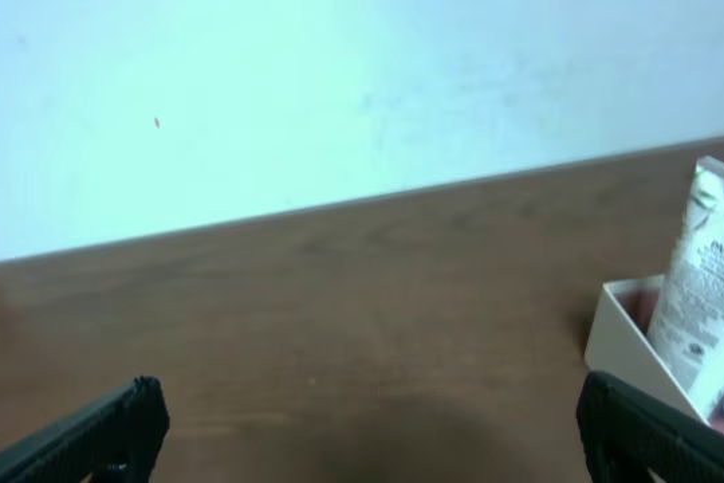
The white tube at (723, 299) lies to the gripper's right.
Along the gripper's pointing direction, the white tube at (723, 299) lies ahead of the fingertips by 13 centimetres.
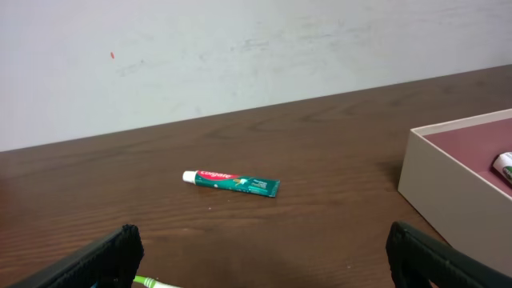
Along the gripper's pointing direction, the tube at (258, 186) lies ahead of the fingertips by 23 centimetres.
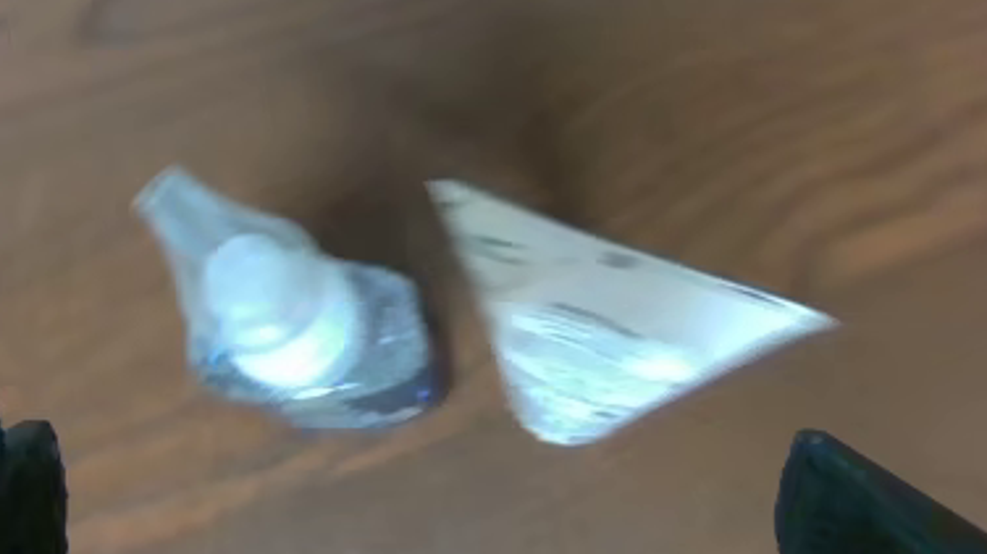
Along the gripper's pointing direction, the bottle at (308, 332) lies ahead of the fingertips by 12 centimetres.
